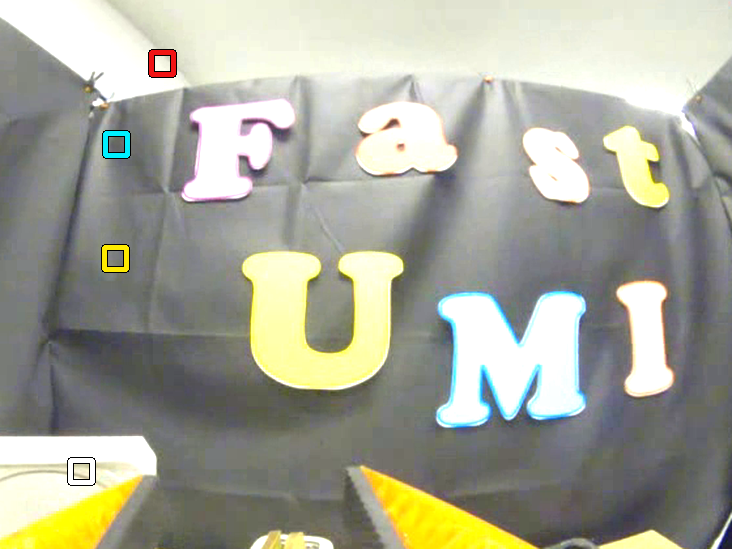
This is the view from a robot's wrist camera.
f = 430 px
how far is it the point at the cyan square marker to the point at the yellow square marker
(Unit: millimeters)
approx. 427 millimeters
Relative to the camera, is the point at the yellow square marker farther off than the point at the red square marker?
no
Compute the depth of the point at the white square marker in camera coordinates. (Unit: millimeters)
approx. 303 millimeters
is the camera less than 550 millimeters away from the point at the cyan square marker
no
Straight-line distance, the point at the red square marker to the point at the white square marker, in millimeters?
approx. 2759 millimeters
